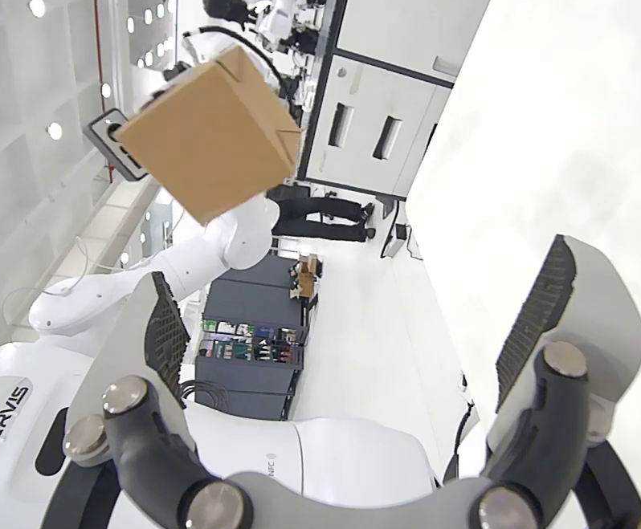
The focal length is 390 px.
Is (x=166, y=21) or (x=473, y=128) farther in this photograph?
(x=166, y=21)

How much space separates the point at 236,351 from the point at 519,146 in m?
5.806

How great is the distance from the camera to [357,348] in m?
3.532

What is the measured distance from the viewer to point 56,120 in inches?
211.33

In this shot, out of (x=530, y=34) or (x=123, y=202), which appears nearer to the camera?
(x=530, y=34)

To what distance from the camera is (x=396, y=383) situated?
8.417 feet

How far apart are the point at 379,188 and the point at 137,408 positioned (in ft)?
3.710

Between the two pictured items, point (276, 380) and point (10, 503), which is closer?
point (10, 503)

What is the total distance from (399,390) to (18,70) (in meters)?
5.551

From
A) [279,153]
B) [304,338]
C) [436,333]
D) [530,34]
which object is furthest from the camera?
[304,338]

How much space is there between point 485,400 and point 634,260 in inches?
9.97

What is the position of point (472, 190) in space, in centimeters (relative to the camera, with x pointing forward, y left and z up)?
(56.4, -22.2, 11.1)

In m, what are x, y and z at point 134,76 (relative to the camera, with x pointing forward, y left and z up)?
(6.301, 3.032, 2.987)

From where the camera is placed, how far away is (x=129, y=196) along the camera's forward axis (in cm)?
653.5

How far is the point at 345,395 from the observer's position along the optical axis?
363.4 centimetres

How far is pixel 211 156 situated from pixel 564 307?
0.755 ft

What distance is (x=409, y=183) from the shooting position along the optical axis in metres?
1.149

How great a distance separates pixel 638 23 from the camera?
1.007ft

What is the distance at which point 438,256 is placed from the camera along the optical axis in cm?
64.4

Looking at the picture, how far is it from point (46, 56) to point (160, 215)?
2.538 meters

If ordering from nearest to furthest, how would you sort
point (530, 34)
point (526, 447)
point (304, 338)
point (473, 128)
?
point (526, 447) < point (530, 34) < point (473, 128) < point (304, 338)

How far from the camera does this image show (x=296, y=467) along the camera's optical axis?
0.481 m

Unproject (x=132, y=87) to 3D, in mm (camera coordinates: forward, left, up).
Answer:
(6361, 3092, 2840)
